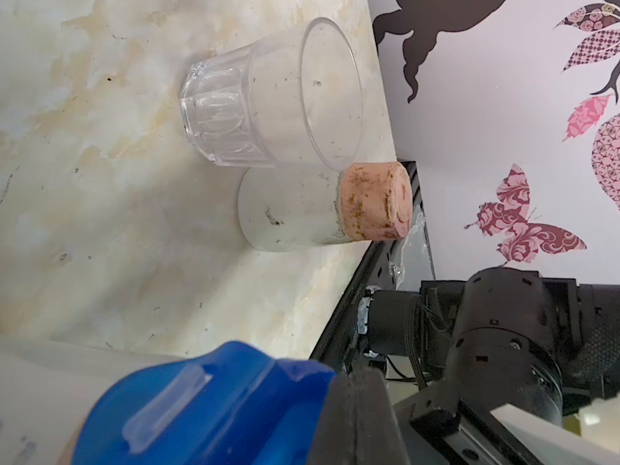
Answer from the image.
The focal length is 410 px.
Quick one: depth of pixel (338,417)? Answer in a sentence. The estimated depth of pixel (338,417) from the camera is 8.4cm.
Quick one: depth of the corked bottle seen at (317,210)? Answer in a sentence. The estimated depth of the corked bottle seen at (317,210) from the camera is 27.4cm.
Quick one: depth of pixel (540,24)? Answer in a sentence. The estimated depth of pixel (540,24) from the camera is 53.1cm.
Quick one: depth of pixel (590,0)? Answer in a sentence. The estimated depth of pixel (590,0) from the camera is 49.0cm.
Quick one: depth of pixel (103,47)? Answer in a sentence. The estimated depth of pixel (103,47) from the camera is 21.0cm.
